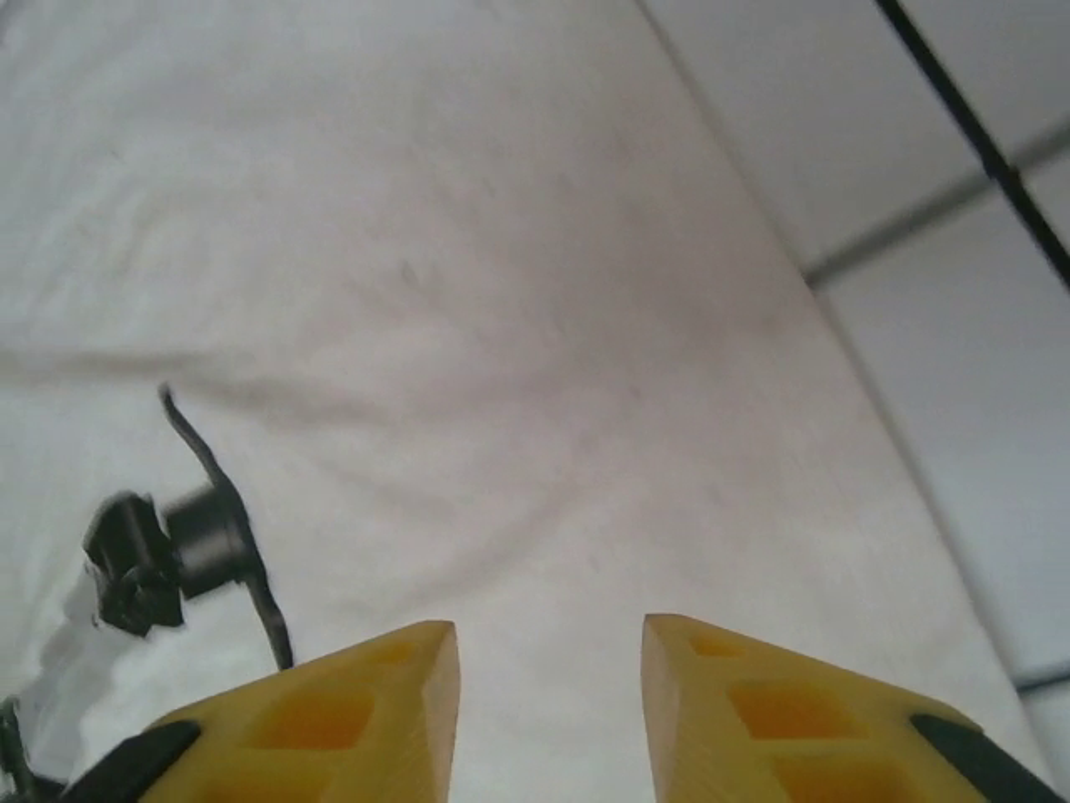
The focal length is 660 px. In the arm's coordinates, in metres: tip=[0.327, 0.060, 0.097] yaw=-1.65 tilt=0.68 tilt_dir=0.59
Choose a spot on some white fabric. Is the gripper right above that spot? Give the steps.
White fabric: pixel (440, 258)
Going straight down, the gripper lands at: (697, 556)
Error right in the image ≈ -0.075 m
Error up in the image ≈ 0.087 m
Image right, in the arm's axes = (cos(yaw), sin(yaw)) = (cos(-1.65), sin(-1.65)) = (-0.079, -0.997)
Image up, in the arm's axes = (-sin(yaw), cos(yaw)) = (0.997, -0.079)
Move = error right * image right + error up * image up = -0.075 * (-0.079, -0.997) + 0.087 * (0.997, -0.079) = (0.093, 0.068) m
Target = tip + move = (0.327, 0.060) + (0.093, 0.068) = (0.420, 0.128) m
Distance to move = sqrt(0.093^2 + 0.068^2) = 0.115 m
Lined up (within 0.02 m)? 0.115 >= 0.02, so no
